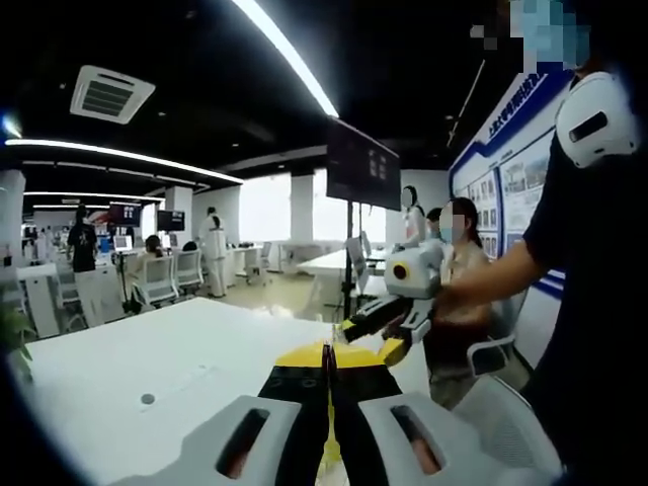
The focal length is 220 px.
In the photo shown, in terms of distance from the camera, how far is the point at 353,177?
876mm

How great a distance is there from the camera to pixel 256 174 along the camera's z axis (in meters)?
5.446

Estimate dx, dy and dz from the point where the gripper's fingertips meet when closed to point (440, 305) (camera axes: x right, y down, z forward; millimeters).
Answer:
(175, 45, 160)

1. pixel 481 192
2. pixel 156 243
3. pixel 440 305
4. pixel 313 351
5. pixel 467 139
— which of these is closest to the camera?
pixel 313 351

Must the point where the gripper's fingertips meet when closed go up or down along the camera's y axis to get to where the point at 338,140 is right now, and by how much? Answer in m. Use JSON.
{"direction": "up", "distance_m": 0.468}

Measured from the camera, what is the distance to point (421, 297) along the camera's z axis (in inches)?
10.38

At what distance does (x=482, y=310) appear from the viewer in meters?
0.714

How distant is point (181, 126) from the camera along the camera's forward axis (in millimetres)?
2525

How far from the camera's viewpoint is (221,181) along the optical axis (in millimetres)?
5498

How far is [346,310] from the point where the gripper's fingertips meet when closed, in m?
0.992

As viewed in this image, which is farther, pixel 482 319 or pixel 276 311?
pixel 276 311

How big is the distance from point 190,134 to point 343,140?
11.664 feet

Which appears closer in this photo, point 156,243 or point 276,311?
point 156,243

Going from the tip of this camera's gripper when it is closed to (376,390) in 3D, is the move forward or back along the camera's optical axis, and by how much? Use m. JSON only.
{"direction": "back", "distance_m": 0.066}

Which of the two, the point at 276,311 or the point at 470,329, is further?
the point at 276,311

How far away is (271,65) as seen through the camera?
1713 millimetres

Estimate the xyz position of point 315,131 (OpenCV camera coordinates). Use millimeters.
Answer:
(-217, -1985, 3444)

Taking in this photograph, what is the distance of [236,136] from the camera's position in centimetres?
334.9

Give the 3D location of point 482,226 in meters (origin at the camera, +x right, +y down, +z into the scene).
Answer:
(2.109, -0.225, 2.360)

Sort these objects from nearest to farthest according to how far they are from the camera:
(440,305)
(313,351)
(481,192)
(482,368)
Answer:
(313,351), (440,305), (482,368), (481,192)

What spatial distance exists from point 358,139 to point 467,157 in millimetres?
2963

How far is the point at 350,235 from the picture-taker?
3.473 ft

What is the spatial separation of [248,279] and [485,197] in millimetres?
4655

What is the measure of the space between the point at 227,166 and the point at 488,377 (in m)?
5.540

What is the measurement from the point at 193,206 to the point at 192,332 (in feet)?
22.237

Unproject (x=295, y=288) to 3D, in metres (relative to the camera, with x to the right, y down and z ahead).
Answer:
(-0.646, 0.900, 4.179)

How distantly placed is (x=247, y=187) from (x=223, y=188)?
902 mm
